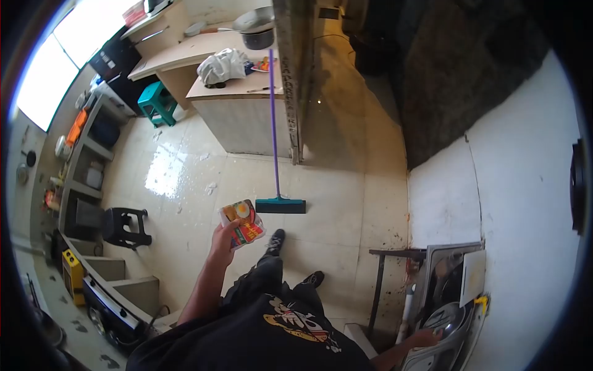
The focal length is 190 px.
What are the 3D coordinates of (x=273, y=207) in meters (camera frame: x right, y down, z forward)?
(-0.171, 0.150, 1.414)

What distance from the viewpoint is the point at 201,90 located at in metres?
0.89

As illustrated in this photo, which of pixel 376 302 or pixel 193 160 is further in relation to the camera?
pixel 193 160

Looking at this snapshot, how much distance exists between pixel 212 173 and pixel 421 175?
1.72 metres

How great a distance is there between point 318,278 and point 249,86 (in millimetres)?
1317

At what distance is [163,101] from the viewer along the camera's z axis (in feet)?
4.89

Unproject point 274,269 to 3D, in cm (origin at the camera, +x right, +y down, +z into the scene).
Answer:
(-7.8, 28.6, 61.9)

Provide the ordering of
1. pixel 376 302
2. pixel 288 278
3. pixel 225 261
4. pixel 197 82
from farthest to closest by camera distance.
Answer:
pixel 288 278, pixel 376 302, pixel 197 82, pixel 225 261

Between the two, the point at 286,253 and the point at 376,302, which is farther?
the point at 286,253

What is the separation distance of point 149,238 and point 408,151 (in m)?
2.56

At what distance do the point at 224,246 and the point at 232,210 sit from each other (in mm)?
104

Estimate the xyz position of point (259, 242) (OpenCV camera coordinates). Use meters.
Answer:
(-0.269, 0.396, 1.321)

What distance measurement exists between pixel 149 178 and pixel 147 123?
2.333 ft

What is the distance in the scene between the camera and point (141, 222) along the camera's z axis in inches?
54.63

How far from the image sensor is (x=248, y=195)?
1502mm

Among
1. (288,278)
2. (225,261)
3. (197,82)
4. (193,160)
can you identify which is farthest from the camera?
(193,160)

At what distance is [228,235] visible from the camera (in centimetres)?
42.8

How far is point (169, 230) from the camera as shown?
1437 millimetres

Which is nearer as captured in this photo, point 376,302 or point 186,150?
point 376,302

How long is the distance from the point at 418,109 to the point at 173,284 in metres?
2.65

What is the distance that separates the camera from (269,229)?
1.38m

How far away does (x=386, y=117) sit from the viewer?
1606 millimetres

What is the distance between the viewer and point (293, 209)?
142.5 cm
